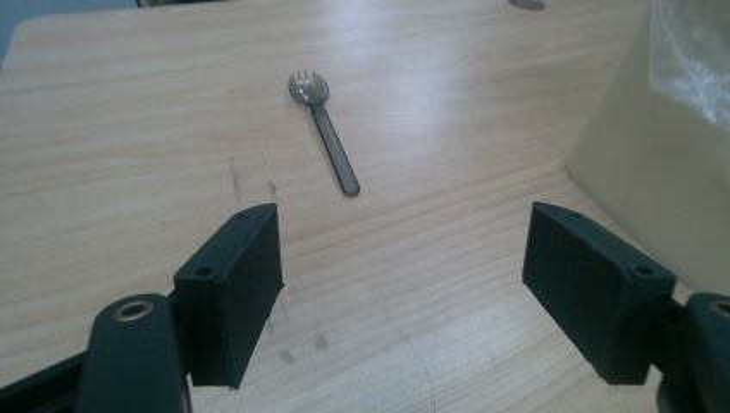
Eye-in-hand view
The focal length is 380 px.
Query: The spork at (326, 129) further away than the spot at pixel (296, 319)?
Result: Yes
